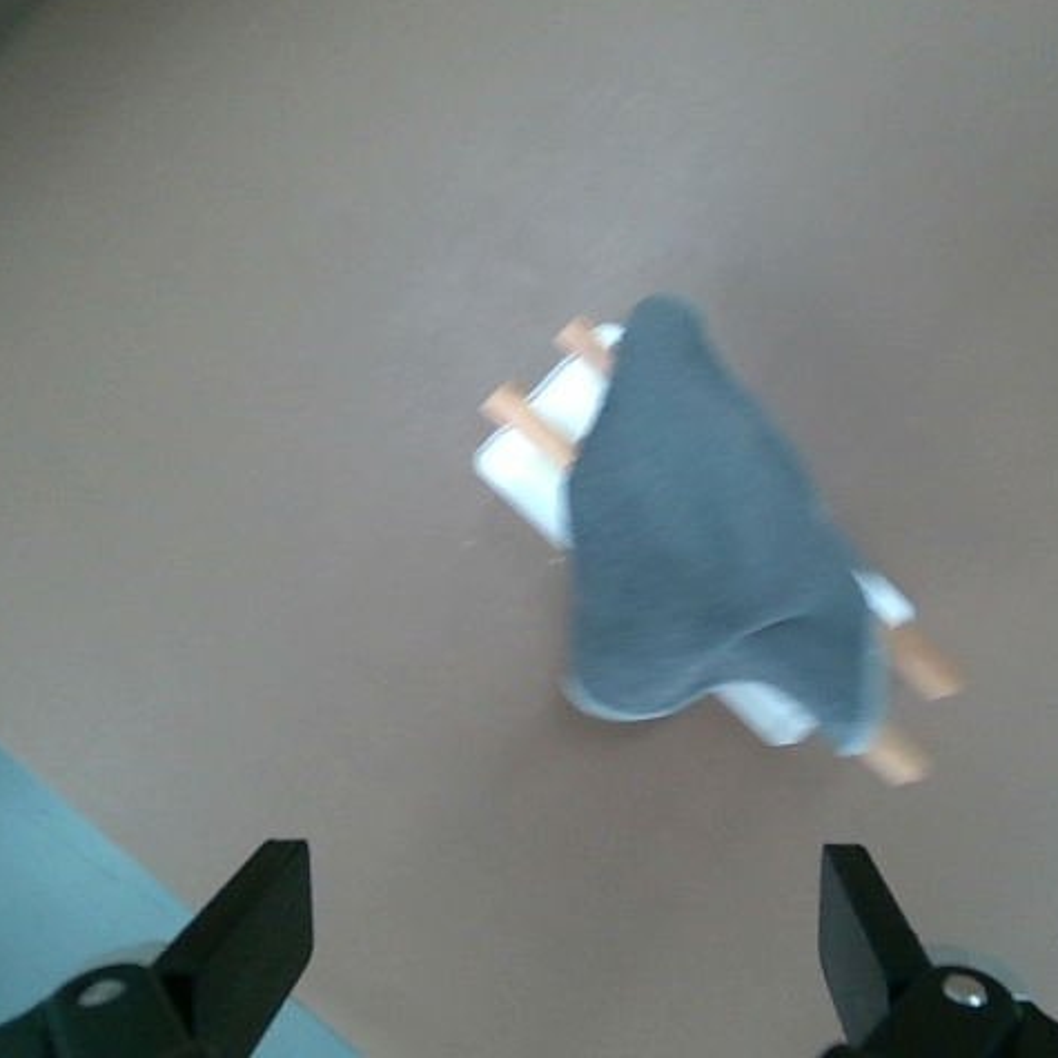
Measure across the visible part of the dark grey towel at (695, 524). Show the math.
Actual size ~ 12.3 cm
Endpoints: (573, 524), (831, 524)
Apparent size = 831 - 573 = 258 px
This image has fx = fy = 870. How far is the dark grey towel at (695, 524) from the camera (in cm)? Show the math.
Depth = focal length * actual size / apparent size = 870 * 12.3 / 258 = 41.5 cm
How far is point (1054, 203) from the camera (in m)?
0.472
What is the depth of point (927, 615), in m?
0.493
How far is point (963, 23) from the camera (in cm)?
45.9
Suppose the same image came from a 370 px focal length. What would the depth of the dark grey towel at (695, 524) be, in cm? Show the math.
Depth = focal length * actual size / apparent size = 370 * 12.3 / 258 = 17.6 cm
